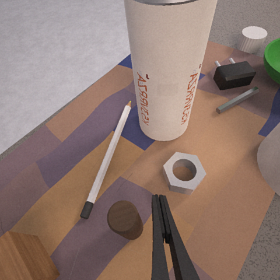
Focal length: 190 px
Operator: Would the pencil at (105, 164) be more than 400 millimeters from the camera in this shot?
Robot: no
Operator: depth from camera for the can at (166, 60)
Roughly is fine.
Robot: approx. 114 millimeters
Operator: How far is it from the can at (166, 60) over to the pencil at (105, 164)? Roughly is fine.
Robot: approx. 112 millimeters
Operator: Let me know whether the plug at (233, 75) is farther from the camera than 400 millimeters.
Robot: no
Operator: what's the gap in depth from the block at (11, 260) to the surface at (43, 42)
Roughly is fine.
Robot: approx. 1362 millimeters
